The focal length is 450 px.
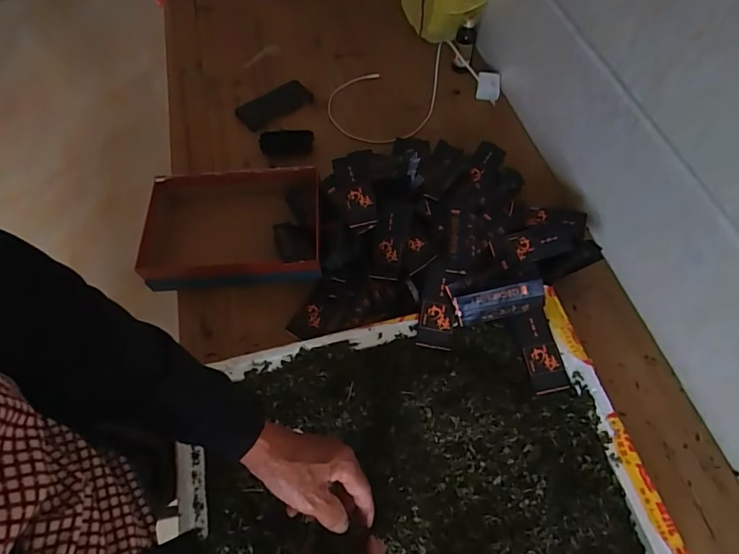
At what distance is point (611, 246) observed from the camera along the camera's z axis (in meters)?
0.81

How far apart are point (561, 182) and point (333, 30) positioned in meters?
0.81

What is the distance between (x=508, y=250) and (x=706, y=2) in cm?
39.1

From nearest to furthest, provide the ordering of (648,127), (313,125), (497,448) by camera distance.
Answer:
(497,448), (648,127), (313,125)

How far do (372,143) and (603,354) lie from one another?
0.60 meters

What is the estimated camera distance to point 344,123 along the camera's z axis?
1.01 meters

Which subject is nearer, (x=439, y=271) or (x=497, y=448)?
(x=497, y=448)

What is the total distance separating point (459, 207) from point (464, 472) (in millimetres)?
397

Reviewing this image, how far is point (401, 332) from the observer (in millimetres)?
699

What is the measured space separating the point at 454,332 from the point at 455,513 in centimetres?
25.2

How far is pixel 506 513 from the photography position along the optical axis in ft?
1.82

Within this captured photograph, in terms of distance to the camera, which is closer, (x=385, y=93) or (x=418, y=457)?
(x=418, y=457)

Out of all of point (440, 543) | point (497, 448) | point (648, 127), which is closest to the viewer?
point (440, 543)

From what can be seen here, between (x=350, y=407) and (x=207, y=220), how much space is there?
40.6 cm

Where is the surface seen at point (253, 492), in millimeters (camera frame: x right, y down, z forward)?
(-154, 286, 599)

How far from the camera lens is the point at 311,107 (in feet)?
3.19

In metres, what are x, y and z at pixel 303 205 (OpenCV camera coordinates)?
(-0.117, -0.127, 0.799)

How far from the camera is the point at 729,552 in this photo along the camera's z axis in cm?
57.9

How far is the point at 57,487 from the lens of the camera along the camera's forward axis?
1.032 ft

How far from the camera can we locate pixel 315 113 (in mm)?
964

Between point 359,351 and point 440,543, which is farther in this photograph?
point 359,351

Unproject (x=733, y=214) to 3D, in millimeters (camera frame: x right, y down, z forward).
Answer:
(426, -73, 522)

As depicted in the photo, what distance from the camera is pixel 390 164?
77.6 cm
